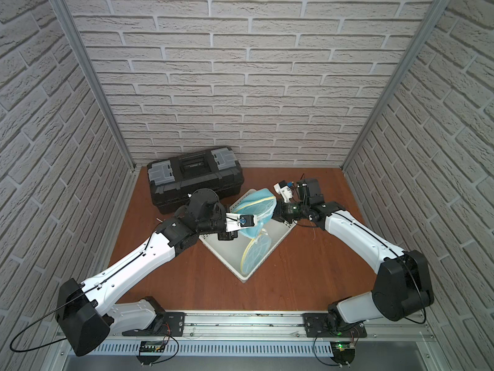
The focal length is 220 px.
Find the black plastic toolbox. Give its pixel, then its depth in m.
(171, 183), 0.930 m
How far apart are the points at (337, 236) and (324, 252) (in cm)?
39.0
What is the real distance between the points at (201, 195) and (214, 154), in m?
0.502
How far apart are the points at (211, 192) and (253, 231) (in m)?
0.254
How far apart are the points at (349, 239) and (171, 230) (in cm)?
43.0
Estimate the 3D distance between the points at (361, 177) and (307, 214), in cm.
65.7
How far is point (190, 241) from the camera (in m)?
0.532
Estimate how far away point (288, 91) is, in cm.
94.4
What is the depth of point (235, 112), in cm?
102.0
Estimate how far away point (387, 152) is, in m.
0.948
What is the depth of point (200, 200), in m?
0.537
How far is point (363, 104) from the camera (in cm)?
98.7
